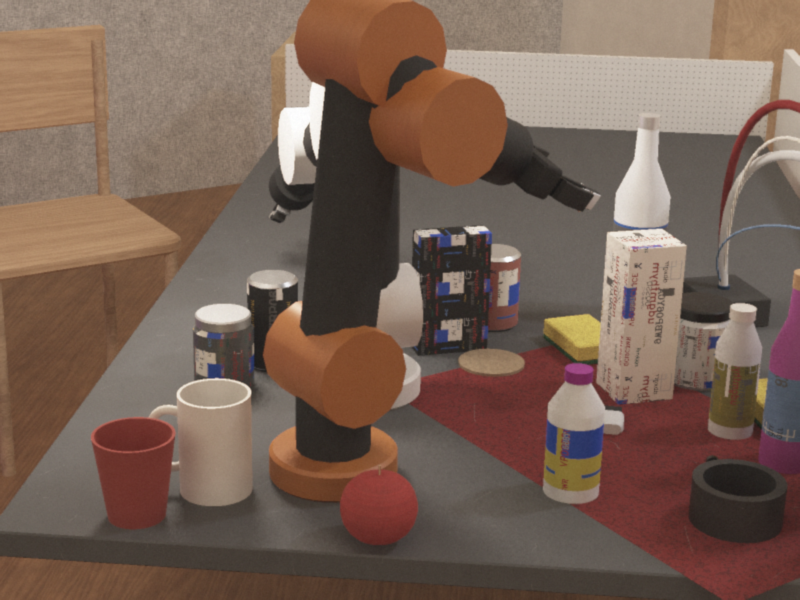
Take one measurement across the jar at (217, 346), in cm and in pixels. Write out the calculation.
Actual size ≈ 7.4 cm
Edge pixels: (193, 346), (253, 346)
Apparent size = 253 − 193 = 60 px
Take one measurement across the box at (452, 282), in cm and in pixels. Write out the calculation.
Actual size ≈ 17.3 cm
Edge pixels: (452, 227), (452, 352)
Apparent size = 352 − 227 = 125 px
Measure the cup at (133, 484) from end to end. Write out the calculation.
Actual size ≈ 11.8 cm
Edge pixels: (133, 417), (133, 528)
Apparent size = 528 − 417 = 111 px
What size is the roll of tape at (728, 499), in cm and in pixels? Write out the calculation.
Actual size ≈ 9.6 cm
Edge pixels: (690, 496), (784, 505)
Apparent size = √((784 − 690)² + (505 − 496)²) = 94 px
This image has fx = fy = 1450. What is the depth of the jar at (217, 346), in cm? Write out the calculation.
Depth = focal length × actual size / apparent size = 1450 × 7.4 / 60 = 178.8 cm
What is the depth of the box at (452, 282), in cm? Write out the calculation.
Depth = focal length × actual size / apparent size = 1450 × 17.3 / 125 = 200.7 cm
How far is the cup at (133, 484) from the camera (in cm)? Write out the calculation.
Depth = focal length × actual size / apparent size = 1450 × 11.8 / 111 = 154.1 cm
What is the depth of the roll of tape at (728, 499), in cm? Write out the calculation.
Depth = focal length × actual size / apparent size = 1450 × 9.6 / 94 = 148.1 cm
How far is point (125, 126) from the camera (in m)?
4.911
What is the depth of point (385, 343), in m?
1.539
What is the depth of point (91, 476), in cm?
161.1
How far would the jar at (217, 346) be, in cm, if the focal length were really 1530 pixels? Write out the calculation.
Depth = focal length × actual size / apparent size = 1530 × 7.4 / 60 = 188.7 cm
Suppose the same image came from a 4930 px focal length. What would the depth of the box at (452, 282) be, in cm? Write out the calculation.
Depth = focal length × actual size / apparent size = 4930 × 17.3 / 125 = 682.3 cm
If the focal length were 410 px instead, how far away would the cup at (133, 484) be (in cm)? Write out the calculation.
Depth = focal length × actual size / apparent size = 410 × 11.8 / 111 = 43.6 cm
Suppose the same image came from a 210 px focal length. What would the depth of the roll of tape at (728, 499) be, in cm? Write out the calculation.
Depth = focal length × actual size / apparent size = 210 × 9.6 / 94 = 21.4 cm
